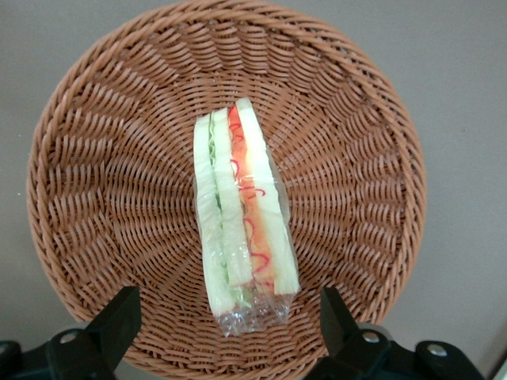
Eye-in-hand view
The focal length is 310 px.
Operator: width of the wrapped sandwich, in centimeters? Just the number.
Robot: 5
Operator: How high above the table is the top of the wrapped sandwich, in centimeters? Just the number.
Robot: 14
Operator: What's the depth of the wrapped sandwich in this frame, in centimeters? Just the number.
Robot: 16
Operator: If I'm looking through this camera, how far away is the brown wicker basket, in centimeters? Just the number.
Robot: 27
